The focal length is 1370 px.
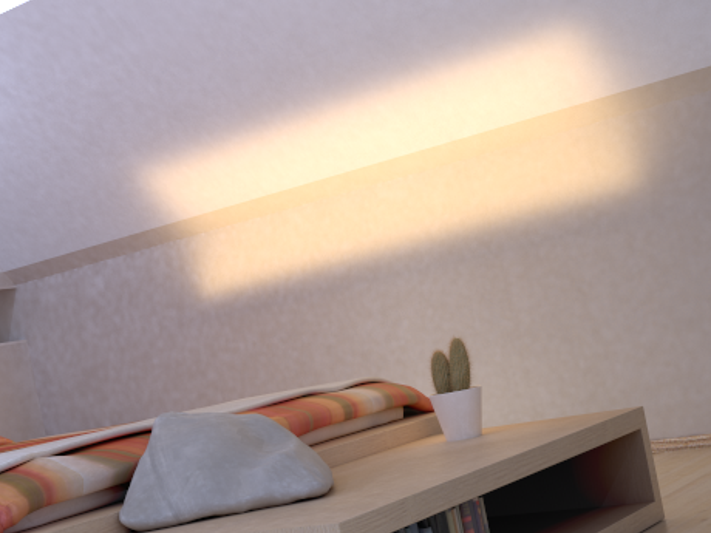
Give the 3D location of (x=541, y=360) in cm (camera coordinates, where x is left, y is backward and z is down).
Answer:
(-71, -539, 37)

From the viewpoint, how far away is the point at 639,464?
3689mm

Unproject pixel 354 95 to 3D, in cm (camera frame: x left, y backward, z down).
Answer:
(1, -541, -66)

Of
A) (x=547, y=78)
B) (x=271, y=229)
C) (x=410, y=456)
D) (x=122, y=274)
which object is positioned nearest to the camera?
(x=410, y=456)

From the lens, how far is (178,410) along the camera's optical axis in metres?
6.37

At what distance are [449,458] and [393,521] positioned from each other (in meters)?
0.69

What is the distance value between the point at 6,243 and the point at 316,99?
6.63 feet

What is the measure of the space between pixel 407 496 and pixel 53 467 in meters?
0.81

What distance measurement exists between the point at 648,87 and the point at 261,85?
57.7 inches

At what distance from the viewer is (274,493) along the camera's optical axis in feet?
9.47

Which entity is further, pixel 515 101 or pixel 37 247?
pixel 37 247

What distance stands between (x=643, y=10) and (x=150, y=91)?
6.52ft

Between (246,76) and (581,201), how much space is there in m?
1.38

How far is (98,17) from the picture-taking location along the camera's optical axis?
5.44 m

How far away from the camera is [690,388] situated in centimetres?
510

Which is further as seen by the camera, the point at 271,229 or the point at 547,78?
the point at 271,229

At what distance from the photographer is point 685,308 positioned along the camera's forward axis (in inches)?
200

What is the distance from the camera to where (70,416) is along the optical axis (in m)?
6.74

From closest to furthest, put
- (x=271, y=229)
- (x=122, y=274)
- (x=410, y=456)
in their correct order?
(x=410, y=456), (x=271, y=229), (x=122, y=274)

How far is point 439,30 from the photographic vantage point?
16.7ft

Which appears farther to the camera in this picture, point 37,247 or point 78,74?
point 37,247

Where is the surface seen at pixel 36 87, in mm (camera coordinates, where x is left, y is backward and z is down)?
(1358, -5806, -767)

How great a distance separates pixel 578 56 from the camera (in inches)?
198
